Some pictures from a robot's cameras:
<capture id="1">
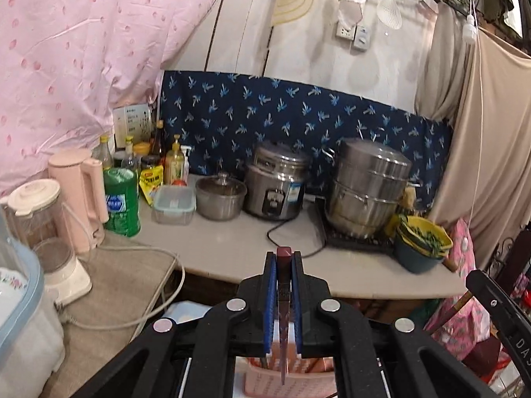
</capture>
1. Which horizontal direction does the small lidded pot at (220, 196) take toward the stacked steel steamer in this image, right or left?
Right.
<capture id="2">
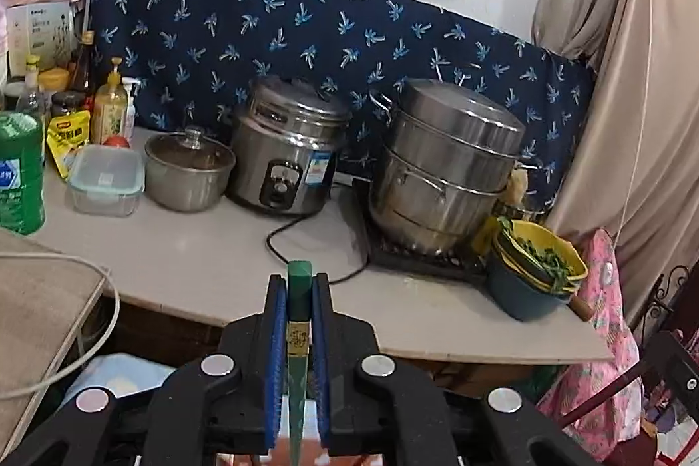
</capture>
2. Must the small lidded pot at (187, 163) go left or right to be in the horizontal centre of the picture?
Right.
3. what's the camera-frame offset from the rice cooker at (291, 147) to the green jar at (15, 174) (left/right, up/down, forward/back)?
Left: 0.425 m, then down: 0.054 m, then back: 0.278 m.
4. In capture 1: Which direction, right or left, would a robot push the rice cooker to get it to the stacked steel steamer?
Right.
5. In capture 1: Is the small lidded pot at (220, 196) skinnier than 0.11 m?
Nope.
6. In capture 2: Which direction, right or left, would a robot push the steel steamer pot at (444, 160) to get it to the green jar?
Left.
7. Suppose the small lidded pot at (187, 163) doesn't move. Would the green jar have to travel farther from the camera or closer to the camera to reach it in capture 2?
Farther.
